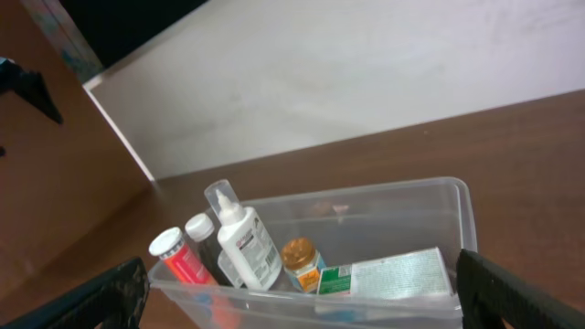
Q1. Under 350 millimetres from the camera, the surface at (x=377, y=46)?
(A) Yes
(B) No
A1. B

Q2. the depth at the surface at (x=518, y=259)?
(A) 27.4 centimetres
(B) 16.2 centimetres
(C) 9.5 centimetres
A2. A

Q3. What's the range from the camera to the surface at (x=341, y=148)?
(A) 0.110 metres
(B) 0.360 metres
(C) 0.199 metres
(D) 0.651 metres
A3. D

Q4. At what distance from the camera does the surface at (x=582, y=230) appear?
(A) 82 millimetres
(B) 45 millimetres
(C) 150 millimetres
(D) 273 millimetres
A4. D

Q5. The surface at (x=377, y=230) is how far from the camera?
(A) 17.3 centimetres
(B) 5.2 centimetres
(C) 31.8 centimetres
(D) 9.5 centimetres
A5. C

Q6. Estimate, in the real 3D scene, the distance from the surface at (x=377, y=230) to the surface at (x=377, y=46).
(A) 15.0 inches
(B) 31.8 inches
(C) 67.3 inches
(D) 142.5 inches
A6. A

